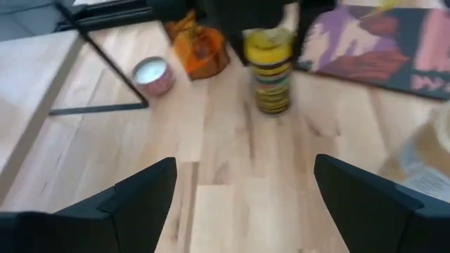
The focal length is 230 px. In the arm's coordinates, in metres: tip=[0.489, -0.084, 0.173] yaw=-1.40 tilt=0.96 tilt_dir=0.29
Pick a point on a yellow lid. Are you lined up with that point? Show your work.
Yellow lid: at (268, 42)
Going straight down, the gripper lands at: (264, 231)
Error right in the picture ≈ 0.024 m
Error up in the picture ≈ 0.149 m
Picture right, in the arm's axes = (cos(yaw), sin(yaw)) = (cos(-1.40), sin(-1.40)) = (0.170, -0.985)
Picture up, in the arm's axes = (-sin(yaw), cos(yaw)) = (0.985, 0.170)
Move = error right × picture right + error up × picture up = 0.024 × (0.170, -0.985) + 0.149 × (0.985, 0.170) = (0.151, 0.002) m
New position = tip + move = (0.489, -0.084) + (0.151, 0.002) = (0.640, -0.082) m
Distance to move = √(0.151² + 0.002²) = 0.151 m
Lined up (within 0.02 m)? 0.151 ≥ 0.02, so no
